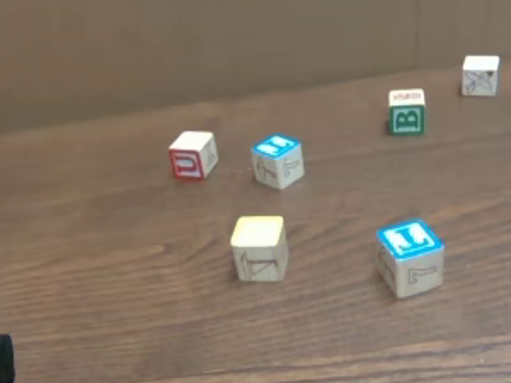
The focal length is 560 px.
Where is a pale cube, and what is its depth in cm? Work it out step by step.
Position in the image: (259, 240)
Edge pixels: (258, 217), (258, 280)
Apparent span = 280 − 217 = 63 px
Real span ≈ 3.9 cm
Distance from the camera = focal length × real span ÷ apparent span = 560 × 3.9 ÷ 63 = 34.7 cm
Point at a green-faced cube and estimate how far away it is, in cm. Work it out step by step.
Position in the image: (406, 99)
Edge pixels: (407, 91), (407, 133)
Apparent span = 133 − 91 = 42 px
Real span ≈ 3.6 cm
Distance from the camera = focal length × real span ÷ apparent span = 560 × 3.6 ÷ 42 = 48.0 cm
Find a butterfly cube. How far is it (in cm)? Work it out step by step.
Position in the image: (278, 152)
Edge pixels: (278, 135), (278, 188)
Apparent span = 188 − 135 = 53 px
Real span ≈ 4.2 cm
Distance from the camera = focal length × real span ÷ apparent span = 560 × 4.2 ÷ 53 = 44.4 cm
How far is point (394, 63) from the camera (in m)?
0.604
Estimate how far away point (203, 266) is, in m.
0.372
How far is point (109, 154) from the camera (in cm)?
53.8
